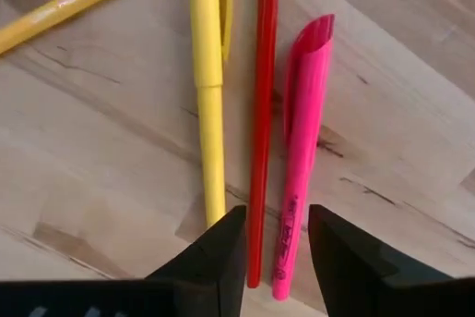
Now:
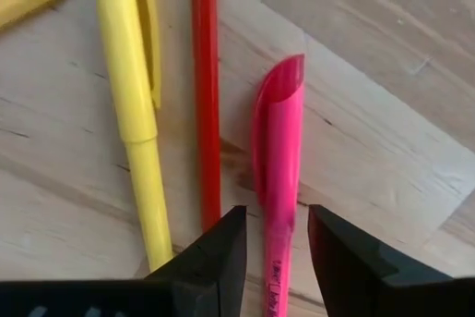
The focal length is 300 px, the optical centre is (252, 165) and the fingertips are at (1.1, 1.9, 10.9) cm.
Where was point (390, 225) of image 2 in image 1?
[413, 178]
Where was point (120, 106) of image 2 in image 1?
[196, 55]
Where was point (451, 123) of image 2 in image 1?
[473, 87]
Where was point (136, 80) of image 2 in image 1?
[211, 33]
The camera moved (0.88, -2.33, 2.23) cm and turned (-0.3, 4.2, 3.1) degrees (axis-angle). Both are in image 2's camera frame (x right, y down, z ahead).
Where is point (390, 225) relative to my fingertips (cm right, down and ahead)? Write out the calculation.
Match in image 1: (413, 178)
Lens distortion: small
With the camera's turn undone = (413, 178) rotated by (0.3, -4.2, -3.1) degrees = (386, 168)
Parallax in y = 168 − 225 = -57 px
Pixels from centre = 168 − 165 = 3 px
Depth = (focal length × move down − pixels from centre × move ahead) ÷ parallax = (300 × (-2.33) − 3 × 2.23) ÷ (-57) = (-699 − 6.69) ÷ (-57) = -705.69 ÷ (-57) = 12.4 cm
Right of the camera = (x − centre x) × depth ÷ focal length = (390 − 252) × 12.4 ÷ 300 = 5.7 cm
Down from the camera = (y − centre y) × depth ÷ focal length = (225 − 165) × 12.4 ÷ 300 = 2.5 cm
Offset = (right, down, depth) − fingertips = (5.7, 2.5, 12.4) − (1.1, 1.9, 10.9) = (4.6, 0.6, 1.5) cm
Between the fingers? maybe
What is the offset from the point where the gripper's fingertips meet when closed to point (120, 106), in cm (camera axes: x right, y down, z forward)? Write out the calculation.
Match in image 1: (196, 55)
Lens distortion: small
With the camera's turn undone = (196, 55) rotated by (0.3, -4.2, -3.1) degrees = (167, 55)
Parallax in y = 55 − 106 = -51 px
Pixels from centre = 55 − 165 = -110 px
Depth = (focal length × move down − pixels from centre × move ahead) ÷ parallax = (300 × (-2.33) − (-110) × 2.23) ÷ (-51) = (-699 − (-245.3)) ÷ (-51) = -453.7 ÷ (-51) = 8.9 cm
Right of the camera = (x − centre x) × depth ÷ focal length = (120 − 252) × 8.9 ÷ 300 = -3.9 cm
Down from the camera = (y − centre y) × depth ÷ focal length = (106 − 165) × 8.9 ÷ 300 = -1.8 cm
Offset = (right, down, depth) − fingertips = (-3.9, -1.8, 8.9) − (1.1, 1.9, 10.9) = (-5.0, -3.7, -2.0) cm
Between the fingers? no
